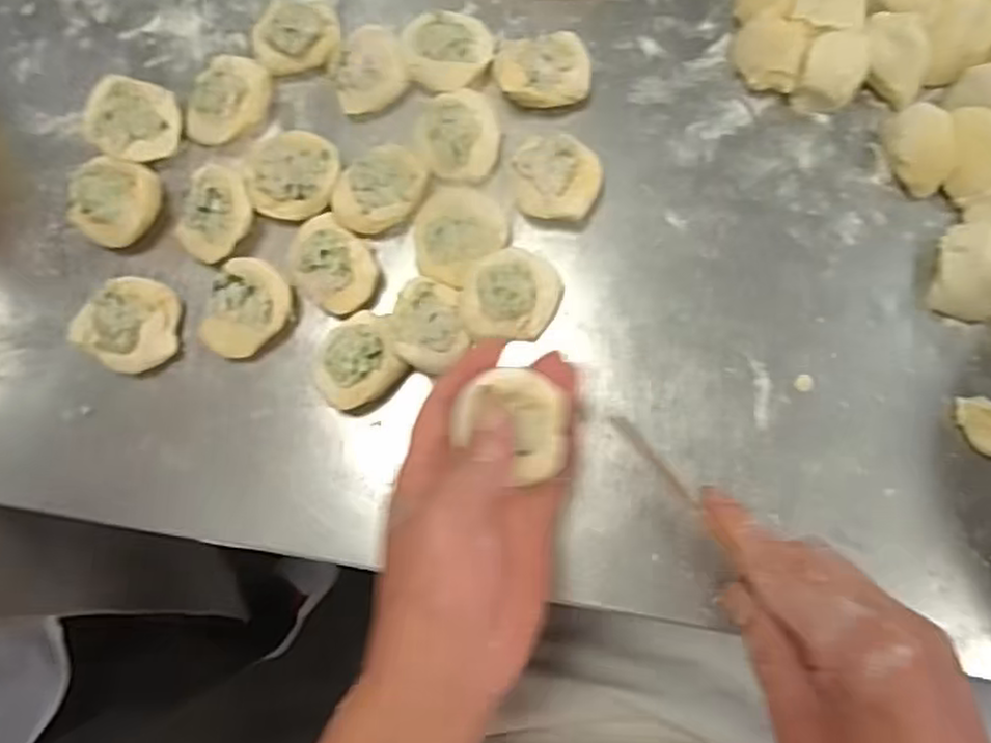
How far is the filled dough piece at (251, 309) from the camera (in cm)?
45.1
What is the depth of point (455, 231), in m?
0.44
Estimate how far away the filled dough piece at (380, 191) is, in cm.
45.9
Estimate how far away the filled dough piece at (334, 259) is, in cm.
45.0
